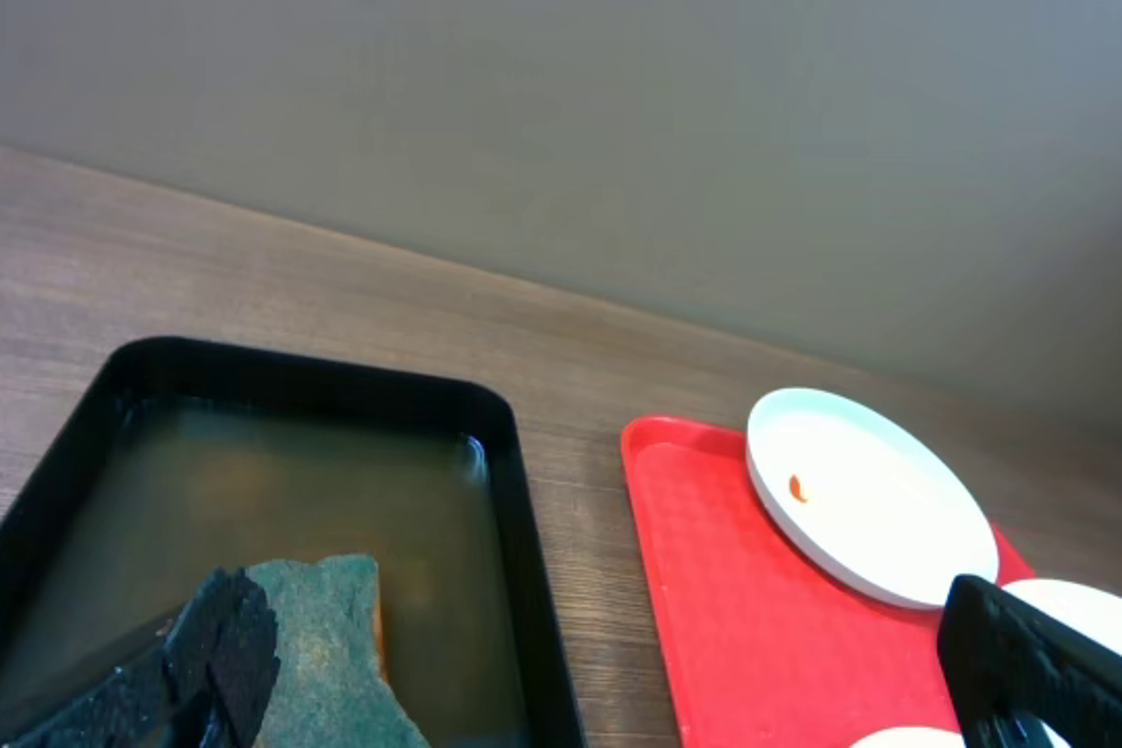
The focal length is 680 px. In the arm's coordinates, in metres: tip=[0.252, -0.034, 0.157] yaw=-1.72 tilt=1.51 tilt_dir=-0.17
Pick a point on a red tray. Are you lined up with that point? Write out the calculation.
Red tray: at (740, 603)
Spot straight below the gripper: below the picture
Error right in the picture ~ 0.135 m
Error up in the picture ~ 0.185 m
Picture right, in the arm's axes = (cos(yaw), sin(yaw)) = (cos(-1.72), sin(-1.72)) = (-0.149, -0.989)
Picture up, in the arm's axes = (-sin(yaw), cos(yaw)) = (0.989, -0.149)
Move = error right * picture right + error up * picture up = 0.135 * (-0.149, -0.989) + 0.185 * (0.989, -0.149) = (0.163, -0.161) m
New position = tip + move = (0.252, -0.034) + (0.163, -0.161) = (0.415, -0.195) m
Length of the move = sqrt(0.163**2 + (-0.161)**2) = 0.229 m
Lined up (within 0.02 m)? 0.229 >= 0.02, so no
